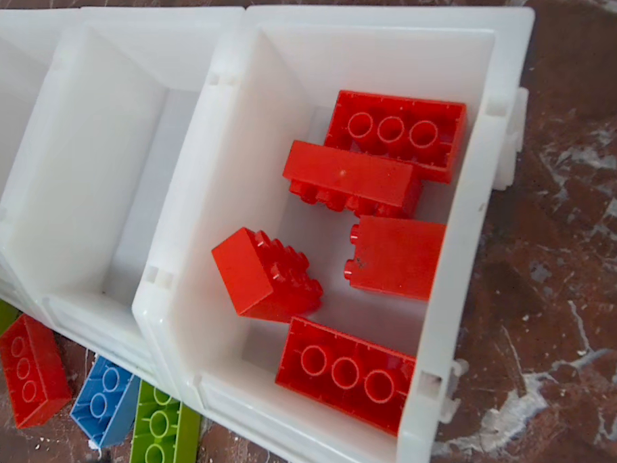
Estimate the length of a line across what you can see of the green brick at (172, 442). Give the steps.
Physical size ~ 3.7 cm
Opposite edges: (133, 437), (196, 446)
Apparent size = sqrt((196 - 133)**2 + (446 - 437)**2) = 64 px
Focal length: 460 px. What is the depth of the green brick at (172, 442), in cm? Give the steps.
Depth = focal length * physical size / apparent size = 460 * 3.7 / 64 = 26.6 cm
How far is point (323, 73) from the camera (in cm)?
23.0
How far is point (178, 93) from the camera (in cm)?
32.7
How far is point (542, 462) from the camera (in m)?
0.189
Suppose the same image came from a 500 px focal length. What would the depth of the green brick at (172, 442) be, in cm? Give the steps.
Depth = focal length * physical size / apparent size = 500 * 3.7 / 64 = 28.9 cm
